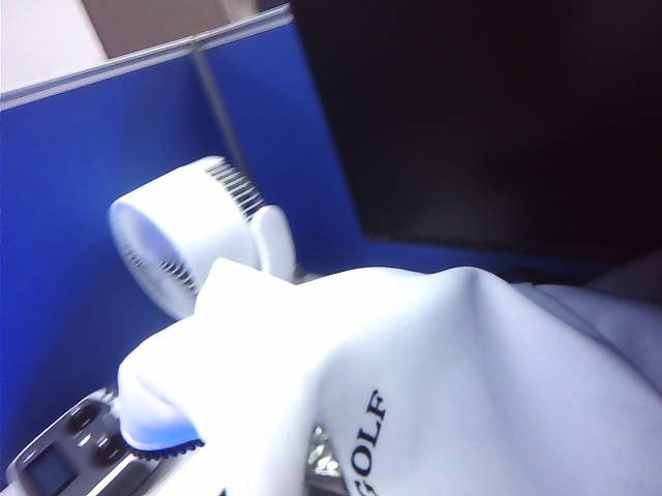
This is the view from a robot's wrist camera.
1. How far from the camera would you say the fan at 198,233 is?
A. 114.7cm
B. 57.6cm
B.
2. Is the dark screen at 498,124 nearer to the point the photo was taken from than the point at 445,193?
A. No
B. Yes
B.
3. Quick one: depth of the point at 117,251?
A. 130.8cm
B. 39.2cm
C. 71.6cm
C.
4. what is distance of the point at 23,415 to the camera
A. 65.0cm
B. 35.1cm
A.
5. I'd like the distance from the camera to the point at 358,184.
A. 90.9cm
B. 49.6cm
B.
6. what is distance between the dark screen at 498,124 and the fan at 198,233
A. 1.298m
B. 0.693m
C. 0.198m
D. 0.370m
D.
